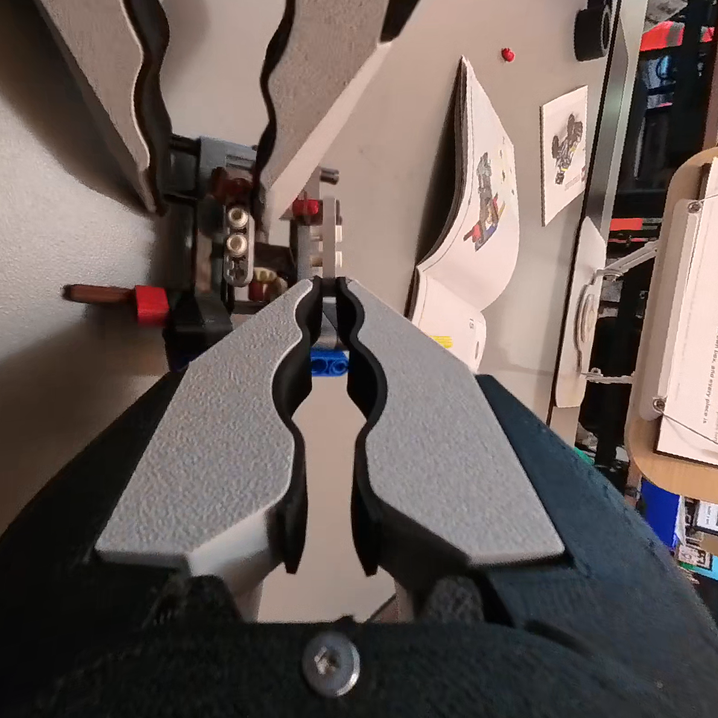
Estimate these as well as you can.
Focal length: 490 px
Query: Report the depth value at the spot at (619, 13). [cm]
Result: around 58.1 cm
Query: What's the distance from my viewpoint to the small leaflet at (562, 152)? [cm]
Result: around 46.0 cm
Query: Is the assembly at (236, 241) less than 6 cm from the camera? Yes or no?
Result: no
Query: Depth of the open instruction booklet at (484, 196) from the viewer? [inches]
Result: around 11.3 in
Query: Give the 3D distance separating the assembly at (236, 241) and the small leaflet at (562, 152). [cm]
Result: around 42.7 cm
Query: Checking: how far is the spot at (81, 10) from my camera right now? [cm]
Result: around 8.8 cm
